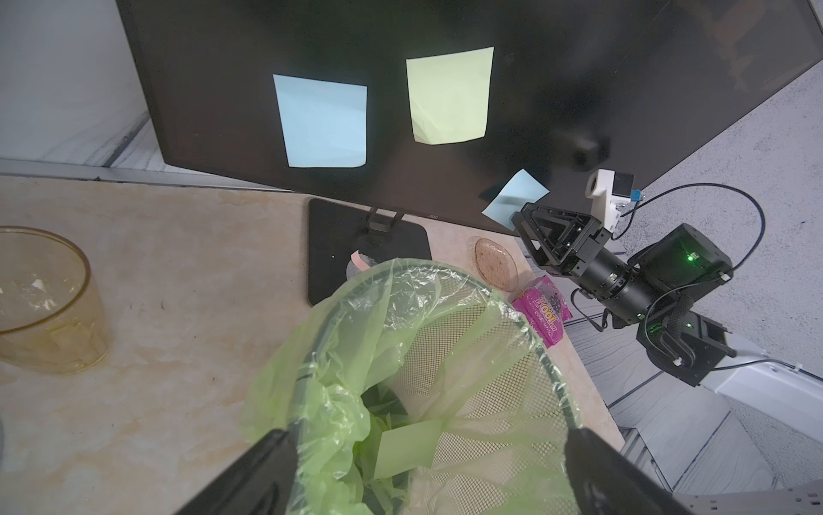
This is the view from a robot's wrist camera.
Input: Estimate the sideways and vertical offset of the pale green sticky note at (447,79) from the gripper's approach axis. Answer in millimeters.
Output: You'd move 26 millimeters to the right and 111 millimeters up.
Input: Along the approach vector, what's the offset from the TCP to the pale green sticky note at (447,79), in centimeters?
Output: About 23.2 centimeters along the axis.
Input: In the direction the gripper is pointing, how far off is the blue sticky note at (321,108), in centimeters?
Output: Looks like 22.7 centimeters.
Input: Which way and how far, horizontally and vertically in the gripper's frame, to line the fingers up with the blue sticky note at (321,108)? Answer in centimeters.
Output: The sideways and vertical offset from the gripper's axis to the blue sticky note at (321,108) is 8.6 centimeters to the left and 9.0 centimeters up.
